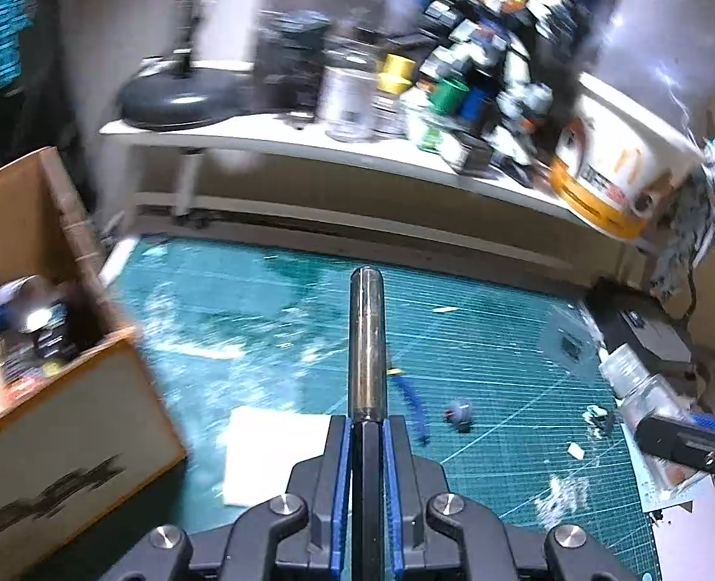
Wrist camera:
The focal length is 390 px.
Q: which one is more distant pixel (342, 391) or pixel (199, 271)
A. pixel (199, 271) B. pixel (342, 391)
A: A
Q: From this vantage point, how far off is pixel (587, 447)?
A. 69 cm B. 142 cm C. 33 cm D. 16 cm
A: C
Q: Who's farther from the camera here, pixel (356, 127) or pixel (488, 300)?
A. pixel (356, 127) B. pixel (488, 300)
A: B
Q: does the camera sit more than 10 cm from pixel (581, 517)
A. No B. Yes
A: B
Q: Between pixel (581, 517) and pixel (488, 300), what's the distance?
A. 16 cm B. 9 cm C. 27 cm
A: C
Q: How far is pixel (633, 66) from me, looking through this camera?
A. 35 cm B. 11 cm C. 6 cm D. 20 cm
A: A
Q: Pixel (633, 66) and pixel (587, 447): distance?
A. 47 cm B. 202 cm C. 23 cm D. 98 cm
A: A
